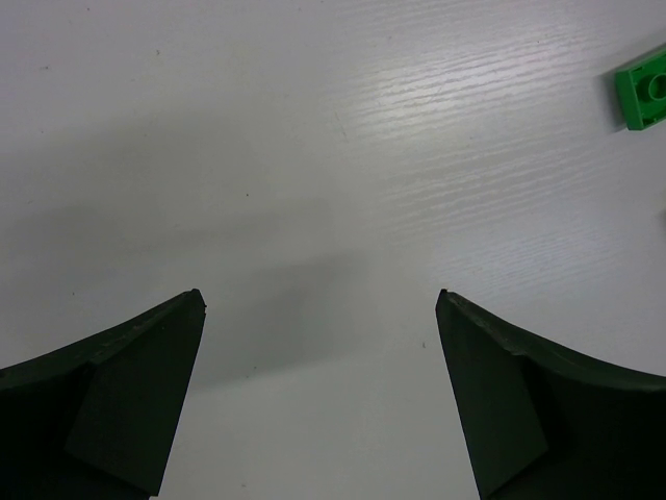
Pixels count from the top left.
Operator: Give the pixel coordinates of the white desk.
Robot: column 311, row 125
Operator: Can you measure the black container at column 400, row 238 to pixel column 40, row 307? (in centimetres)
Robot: Not found.
